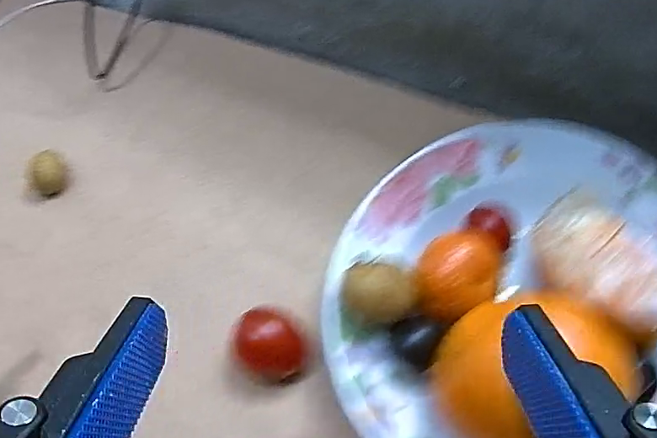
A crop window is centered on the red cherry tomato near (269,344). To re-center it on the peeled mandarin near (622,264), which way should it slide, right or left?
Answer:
Right.
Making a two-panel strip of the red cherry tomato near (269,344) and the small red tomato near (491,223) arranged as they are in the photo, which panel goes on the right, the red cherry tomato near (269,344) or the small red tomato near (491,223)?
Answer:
The small red tomato.
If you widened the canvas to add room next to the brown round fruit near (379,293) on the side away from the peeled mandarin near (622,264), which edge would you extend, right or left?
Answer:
Left.
